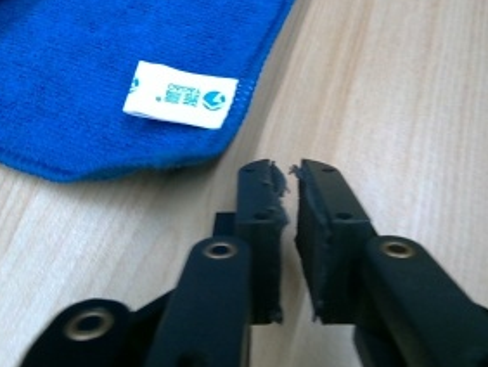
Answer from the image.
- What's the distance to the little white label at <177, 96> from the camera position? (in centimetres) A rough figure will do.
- 13 cm.
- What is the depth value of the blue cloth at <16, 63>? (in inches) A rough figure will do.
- 6 in.
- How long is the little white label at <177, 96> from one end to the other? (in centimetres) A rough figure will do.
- 4 cm.
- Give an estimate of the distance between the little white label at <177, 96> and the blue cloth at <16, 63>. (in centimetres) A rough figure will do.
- 7 cm.
